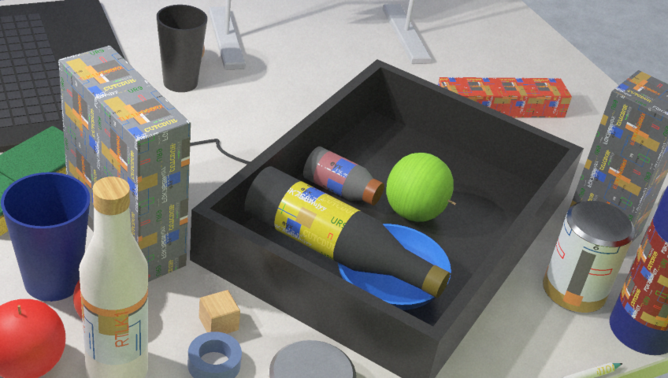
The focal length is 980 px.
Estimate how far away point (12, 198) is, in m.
0.981
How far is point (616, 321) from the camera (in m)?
1.071
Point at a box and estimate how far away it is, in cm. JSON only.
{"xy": [129, 149], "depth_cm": 94.3}
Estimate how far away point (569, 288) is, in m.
1.075
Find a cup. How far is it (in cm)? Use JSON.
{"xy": [47, 246], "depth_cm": 95.4}
